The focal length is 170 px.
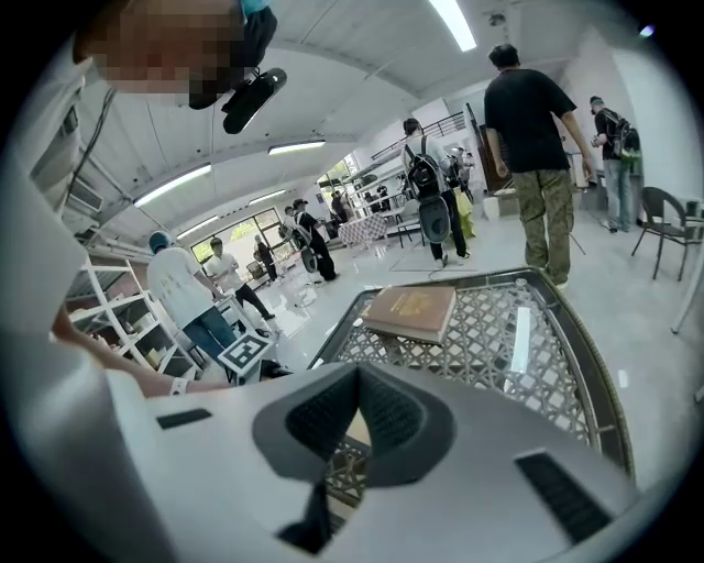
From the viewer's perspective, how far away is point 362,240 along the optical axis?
3334 millimetres

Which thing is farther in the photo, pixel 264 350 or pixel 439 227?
pixel 439 227

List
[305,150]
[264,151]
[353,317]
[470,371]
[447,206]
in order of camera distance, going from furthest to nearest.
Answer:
[305,150]
[264,151]
[447,206]
[353,317]
[470,371]

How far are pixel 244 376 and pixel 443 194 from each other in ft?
6.206

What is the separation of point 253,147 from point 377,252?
3064 millimetres

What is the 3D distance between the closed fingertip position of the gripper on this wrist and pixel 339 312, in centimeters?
189.5

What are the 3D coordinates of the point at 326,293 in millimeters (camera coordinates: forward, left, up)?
(2657, 517, -213)

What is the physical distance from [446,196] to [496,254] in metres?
0.904

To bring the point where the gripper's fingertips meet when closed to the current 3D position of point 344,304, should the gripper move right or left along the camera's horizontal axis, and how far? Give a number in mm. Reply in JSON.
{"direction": "left", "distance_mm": 161}

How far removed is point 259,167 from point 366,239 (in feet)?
9.348

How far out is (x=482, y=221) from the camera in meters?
2.594

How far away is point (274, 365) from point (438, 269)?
6.503 feet

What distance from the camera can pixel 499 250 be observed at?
1.616 meters

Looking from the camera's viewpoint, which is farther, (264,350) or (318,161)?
(318,161)

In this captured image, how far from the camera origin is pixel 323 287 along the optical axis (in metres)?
2.914

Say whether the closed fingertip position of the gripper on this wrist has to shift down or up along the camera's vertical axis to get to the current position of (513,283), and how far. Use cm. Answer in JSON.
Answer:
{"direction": "up", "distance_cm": 4.4}

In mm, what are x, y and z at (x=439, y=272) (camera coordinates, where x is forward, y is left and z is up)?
(1802, -933, 89)

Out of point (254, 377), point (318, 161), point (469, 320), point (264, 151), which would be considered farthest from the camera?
point (318, 161)

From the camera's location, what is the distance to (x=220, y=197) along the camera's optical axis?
312.9 centimetres

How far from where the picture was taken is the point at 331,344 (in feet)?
1.521

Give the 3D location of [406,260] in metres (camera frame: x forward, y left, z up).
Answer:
(2.480, -0.737, 0.304)

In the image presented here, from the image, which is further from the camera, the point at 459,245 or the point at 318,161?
the point at 318,161

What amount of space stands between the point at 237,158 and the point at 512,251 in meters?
4.180

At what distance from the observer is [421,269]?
2.020m

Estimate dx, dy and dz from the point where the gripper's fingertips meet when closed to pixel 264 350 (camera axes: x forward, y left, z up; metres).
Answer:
(0.089, 0.118, -0.041)

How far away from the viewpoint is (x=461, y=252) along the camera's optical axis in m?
1.743

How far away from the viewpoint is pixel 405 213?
9.617 ft
